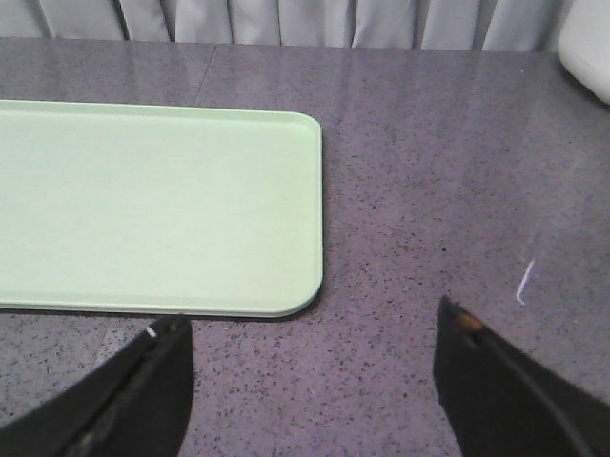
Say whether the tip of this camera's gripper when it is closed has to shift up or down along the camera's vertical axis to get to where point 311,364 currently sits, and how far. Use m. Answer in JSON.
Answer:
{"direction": "down", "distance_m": 0.057}

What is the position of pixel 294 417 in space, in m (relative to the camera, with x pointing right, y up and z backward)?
(-0.004, -0.110, -0.259)

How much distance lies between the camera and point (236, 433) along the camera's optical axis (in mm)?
251

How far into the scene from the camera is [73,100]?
1.707 ft

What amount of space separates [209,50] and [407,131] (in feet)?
1.015

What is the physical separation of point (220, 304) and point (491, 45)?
0.561 metres

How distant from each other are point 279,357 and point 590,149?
39.1 centimetres

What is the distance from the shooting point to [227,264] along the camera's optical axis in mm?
340

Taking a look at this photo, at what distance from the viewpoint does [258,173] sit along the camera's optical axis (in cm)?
42.6

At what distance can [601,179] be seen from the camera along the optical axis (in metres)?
0.437

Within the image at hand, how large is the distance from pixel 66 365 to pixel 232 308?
3.97 inches

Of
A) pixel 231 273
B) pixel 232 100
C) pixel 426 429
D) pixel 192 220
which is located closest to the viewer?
pixel 426 429

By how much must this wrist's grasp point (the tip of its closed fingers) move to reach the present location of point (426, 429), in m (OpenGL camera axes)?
(0.064, -0.083, -0.139)

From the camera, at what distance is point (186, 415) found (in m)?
0.110

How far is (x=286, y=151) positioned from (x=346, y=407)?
0.258 metres

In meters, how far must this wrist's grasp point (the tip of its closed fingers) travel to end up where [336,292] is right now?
0.211

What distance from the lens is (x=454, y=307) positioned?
0.113 metres

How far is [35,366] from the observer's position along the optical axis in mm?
279

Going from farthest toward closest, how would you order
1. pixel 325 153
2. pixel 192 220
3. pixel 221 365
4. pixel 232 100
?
pixel 232 100 > pixel 325 153 > pixel 192 220 > pixel 221 365

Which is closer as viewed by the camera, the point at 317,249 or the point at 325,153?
the point at 317,249

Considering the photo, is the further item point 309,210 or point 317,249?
point 309,210

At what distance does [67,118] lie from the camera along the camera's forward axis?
0.484 metres

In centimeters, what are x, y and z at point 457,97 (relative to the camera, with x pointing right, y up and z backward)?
(18.2, 14.1, -55.6)

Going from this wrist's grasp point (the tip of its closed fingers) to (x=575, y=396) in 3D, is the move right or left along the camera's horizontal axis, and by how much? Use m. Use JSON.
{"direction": "right", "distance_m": 0.040}

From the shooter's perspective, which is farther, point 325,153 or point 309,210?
point 325,153

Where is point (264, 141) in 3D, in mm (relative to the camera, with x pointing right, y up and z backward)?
(-37, 76, -466)

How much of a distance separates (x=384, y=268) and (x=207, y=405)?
0.509ft
